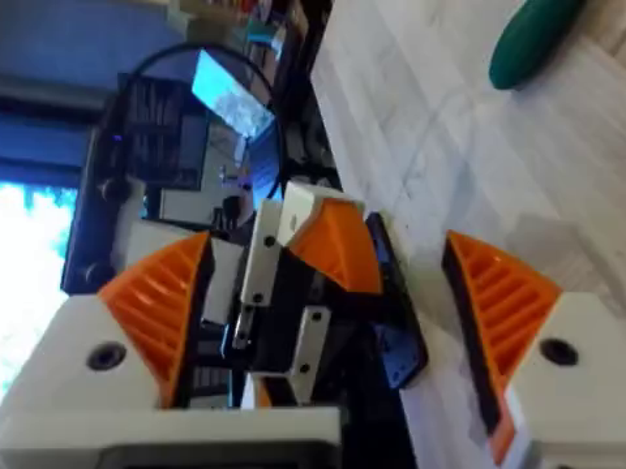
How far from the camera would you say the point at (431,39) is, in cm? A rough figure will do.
About 50 centimetres
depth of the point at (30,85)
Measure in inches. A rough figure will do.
About 123 inches
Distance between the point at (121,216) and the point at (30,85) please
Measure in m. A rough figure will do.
About 3.43 metres
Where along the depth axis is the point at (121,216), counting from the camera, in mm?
About 325 millimetres
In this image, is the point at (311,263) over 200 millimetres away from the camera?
Yes
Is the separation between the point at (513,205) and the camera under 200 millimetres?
No
